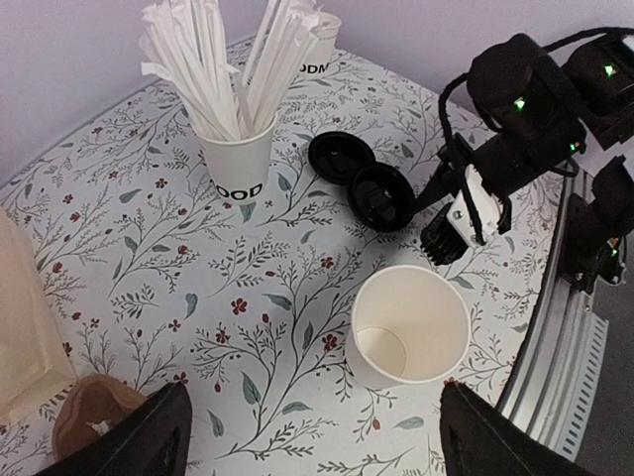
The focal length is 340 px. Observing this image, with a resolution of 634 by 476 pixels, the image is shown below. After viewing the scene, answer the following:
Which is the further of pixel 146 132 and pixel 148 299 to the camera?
pixel 146 132

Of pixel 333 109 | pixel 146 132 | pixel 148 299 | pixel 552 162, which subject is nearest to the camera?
pixel 552 162

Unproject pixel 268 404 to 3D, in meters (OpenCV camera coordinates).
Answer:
(-0.041, 0.153, 0.276)

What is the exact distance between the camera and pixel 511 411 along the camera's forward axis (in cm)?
28.1

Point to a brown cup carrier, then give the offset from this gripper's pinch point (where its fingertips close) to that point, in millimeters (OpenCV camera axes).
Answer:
(94, 417), offset (-195, 112, 131)

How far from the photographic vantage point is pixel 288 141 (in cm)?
46.8

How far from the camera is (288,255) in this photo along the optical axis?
0.364m

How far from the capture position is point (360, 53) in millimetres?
698

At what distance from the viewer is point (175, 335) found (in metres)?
0.301

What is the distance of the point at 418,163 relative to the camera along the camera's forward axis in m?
0.471

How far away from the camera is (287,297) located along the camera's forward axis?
0.337 meters

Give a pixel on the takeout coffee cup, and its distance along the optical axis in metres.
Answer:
(411,325), 0.294 metres

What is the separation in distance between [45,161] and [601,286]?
88.4 centimetres

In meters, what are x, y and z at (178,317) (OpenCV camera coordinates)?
(-0.135, 0.084, 0.312)

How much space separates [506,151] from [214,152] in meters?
0.274

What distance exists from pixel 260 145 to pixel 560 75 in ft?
0.891

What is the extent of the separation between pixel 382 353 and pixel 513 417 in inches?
6.57

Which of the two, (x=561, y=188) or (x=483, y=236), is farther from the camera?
(x=561, y=188)

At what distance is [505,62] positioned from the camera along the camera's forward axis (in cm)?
20.0
